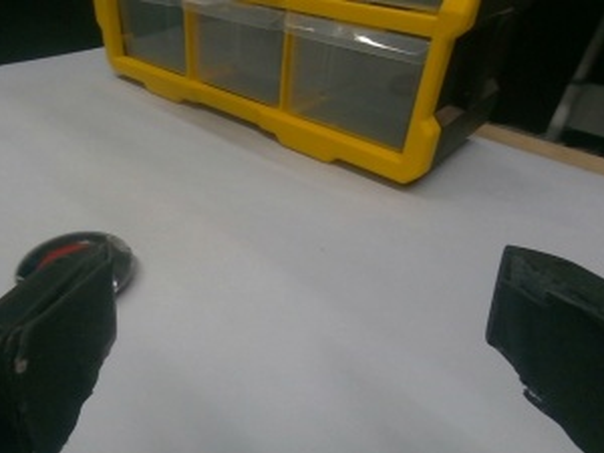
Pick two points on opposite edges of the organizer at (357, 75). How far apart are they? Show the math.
True size ~ 33.9 cm
Opposite edges: (152, 91), (496, 91)
Apparent size = 496 - 152 = 344 px
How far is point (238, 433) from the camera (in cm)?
17.6
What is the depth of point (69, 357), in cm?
7.4
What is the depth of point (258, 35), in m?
0.368
